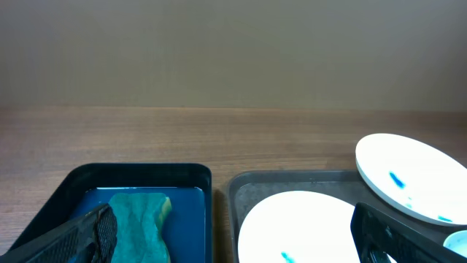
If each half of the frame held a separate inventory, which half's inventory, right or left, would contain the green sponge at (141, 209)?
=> Left
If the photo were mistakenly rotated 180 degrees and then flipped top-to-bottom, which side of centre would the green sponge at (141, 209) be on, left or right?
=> Right
